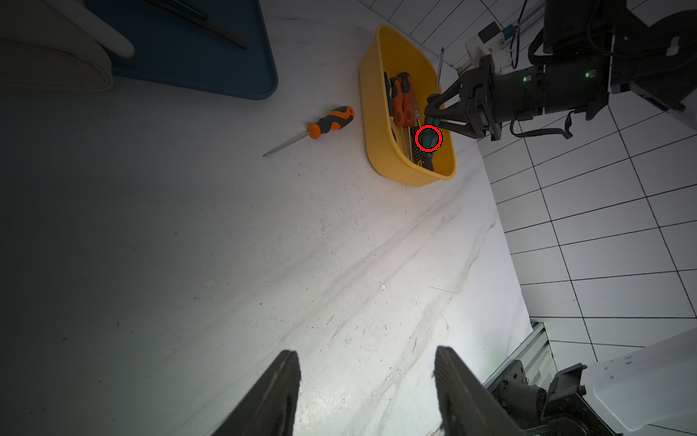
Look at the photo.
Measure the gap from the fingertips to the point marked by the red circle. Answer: ~350 mm
